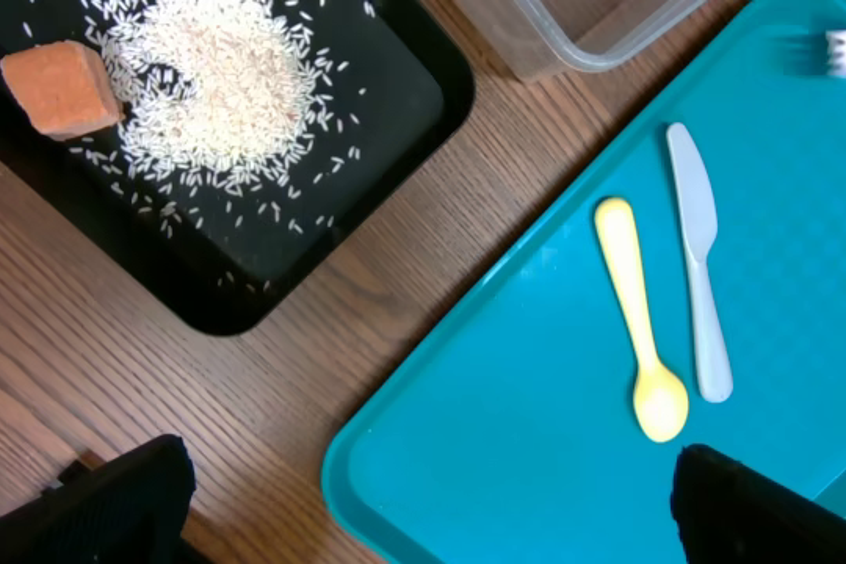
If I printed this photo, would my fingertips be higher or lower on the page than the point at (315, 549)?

Higher.

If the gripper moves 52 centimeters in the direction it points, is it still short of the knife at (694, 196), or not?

No.

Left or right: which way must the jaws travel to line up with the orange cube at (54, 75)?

Left.

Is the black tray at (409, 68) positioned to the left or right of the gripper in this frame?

Left.

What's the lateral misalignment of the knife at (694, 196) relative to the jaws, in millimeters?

152 millimeters right.

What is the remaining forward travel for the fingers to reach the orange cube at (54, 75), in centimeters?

18.0 centimeters.

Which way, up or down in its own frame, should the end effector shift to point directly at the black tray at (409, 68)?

Up.

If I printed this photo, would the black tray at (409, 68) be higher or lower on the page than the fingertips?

Higher.

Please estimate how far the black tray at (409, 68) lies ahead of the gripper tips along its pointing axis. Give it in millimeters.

223 millimeters.

